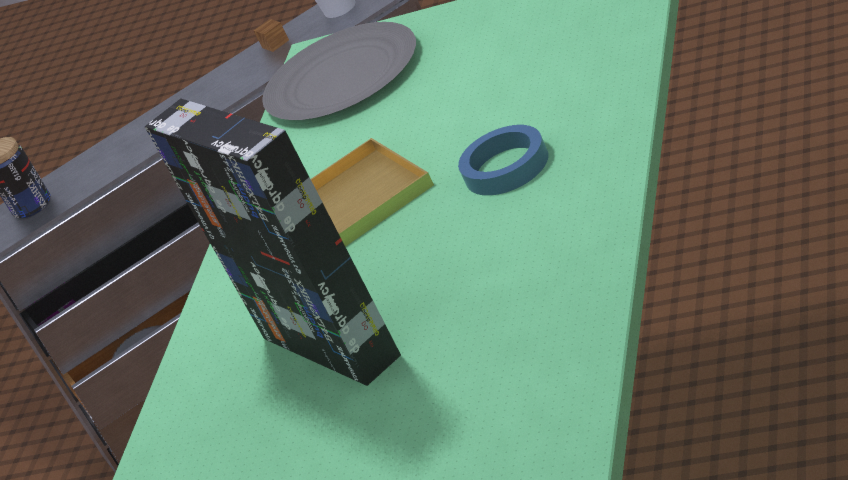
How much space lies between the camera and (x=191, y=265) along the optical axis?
3300 mm

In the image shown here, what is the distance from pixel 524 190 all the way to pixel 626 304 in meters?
0.286

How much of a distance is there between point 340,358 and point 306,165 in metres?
0.479

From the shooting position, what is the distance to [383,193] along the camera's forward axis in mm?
2282

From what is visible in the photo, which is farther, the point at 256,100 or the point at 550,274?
the point at 256,100

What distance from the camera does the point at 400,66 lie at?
2.500 meters

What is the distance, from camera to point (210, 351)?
7.083 feet

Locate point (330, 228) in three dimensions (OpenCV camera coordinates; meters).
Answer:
(-0.094, -0.012, 1.914)

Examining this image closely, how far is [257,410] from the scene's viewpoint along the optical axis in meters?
2.032

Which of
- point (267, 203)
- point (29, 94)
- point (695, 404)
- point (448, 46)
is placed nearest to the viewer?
point (267, 203)

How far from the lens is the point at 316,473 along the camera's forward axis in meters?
1.906

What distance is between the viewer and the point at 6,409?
3.898 metres

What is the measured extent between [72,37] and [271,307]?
3439 millimetres

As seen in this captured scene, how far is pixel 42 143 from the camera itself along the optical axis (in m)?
4.849

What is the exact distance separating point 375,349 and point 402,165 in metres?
0.387

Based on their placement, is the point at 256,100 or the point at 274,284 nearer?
the point at 274,284

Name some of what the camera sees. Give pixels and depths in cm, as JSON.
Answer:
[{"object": "plate", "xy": [339, 70], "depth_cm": 258.2}]

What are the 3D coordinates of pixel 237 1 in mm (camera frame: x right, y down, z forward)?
(-499, -638, 5085)
